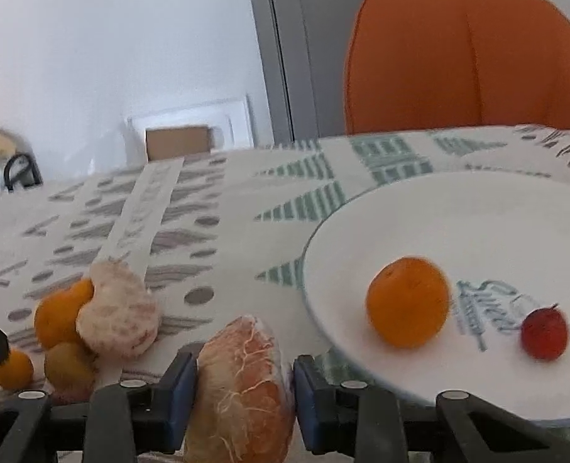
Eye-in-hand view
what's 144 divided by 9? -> 16
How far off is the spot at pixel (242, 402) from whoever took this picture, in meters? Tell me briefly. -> Roughly 0.110 meters from the viewpoint.
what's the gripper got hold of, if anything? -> It seems to have a shiny reddish-orange item between its dark fingers.
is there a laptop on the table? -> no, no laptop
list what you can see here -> patterned tablecloth, white plate, round orange item, small red round item, cluster of fruit-like items, shiny reddish-orange item, orange chair back, dark gripper fingers
